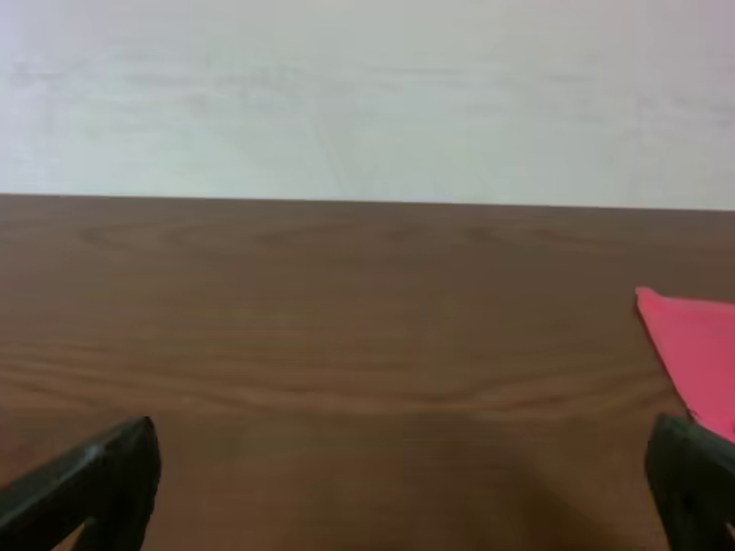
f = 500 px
Prompt: What depth would a depth sensor at the camera report for pixel (475, 386) in meters?
Response: 0.344

Prompt: Distance of pixel (657, 391) from camera < 0.6 meters? True or false?
Response: True.

Prompt: Depth of pixel (705, 337) from the viewer in meters?
Response: 0.374

Prompt: I'm wondering how far pixel (657, 391) is from pixel (192, 213). (in meters)
Response: 0.501

Prompt: From the camera, how far is pixel (308, 305) in meters?
Response: 0.430

Prompt: Camera-to-pixel (192, 213) range in meters?
Response: 0.587

Prompt: I'm wondering how far pixel (705, 337) is from pixel (475, 386). (in meters)
Response: 0.195

Prompt: In this picture, how far from the camera is pixel (184, 345) in meters?
Response: 0.386

